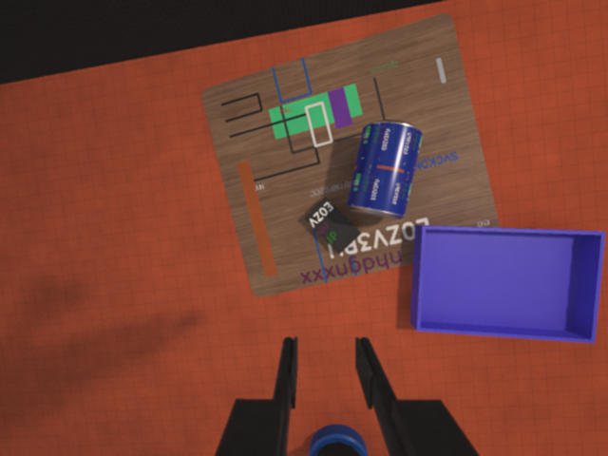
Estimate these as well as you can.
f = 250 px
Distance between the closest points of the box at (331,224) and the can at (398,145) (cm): 1.2
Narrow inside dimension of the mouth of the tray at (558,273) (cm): 13.4
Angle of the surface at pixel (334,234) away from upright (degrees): 90
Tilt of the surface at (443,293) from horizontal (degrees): 0
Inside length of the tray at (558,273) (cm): 21.1
